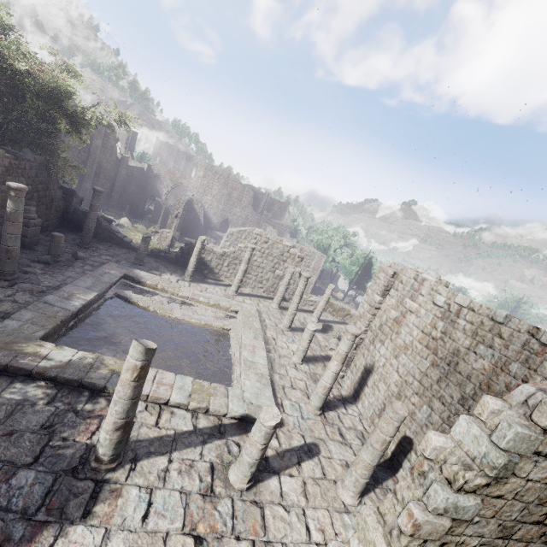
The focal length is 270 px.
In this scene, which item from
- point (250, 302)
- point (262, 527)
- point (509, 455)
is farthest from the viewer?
point (250, 302)

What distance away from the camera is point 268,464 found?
27.1 ft

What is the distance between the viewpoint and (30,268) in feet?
42.5

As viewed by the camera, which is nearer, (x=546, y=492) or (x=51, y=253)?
(x=546, y=492)

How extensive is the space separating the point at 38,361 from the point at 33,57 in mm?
19420

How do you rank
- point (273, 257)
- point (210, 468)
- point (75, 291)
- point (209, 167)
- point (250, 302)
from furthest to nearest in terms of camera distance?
point (209, 167), point (273, 257), point (250, 302), point (75, 291), point (210, 468)

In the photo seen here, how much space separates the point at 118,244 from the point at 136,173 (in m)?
30.3

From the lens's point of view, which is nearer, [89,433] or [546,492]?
[546,492]

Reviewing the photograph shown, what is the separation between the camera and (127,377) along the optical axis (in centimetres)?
574

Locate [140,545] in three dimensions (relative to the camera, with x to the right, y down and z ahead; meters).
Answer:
(-2.62, 5.36, 5.38)

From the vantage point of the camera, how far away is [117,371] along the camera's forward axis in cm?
880

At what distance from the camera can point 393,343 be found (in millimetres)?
12430

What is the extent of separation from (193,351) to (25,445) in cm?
659

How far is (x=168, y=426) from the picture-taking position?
8047 millimetres

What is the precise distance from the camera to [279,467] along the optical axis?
8.29m

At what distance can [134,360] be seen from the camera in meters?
5.69

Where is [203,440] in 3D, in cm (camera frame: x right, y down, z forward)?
(-207, 495, 811)

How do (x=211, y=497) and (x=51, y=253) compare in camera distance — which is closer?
(x=211, y=497)

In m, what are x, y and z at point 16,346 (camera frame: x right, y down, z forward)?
(-7.66, 2.18, 8.16)

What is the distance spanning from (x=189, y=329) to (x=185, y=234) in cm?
3096

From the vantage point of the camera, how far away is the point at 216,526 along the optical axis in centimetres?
621

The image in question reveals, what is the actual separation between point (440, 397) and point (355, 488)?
429cm

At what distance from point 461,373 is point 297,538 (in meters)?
7.01
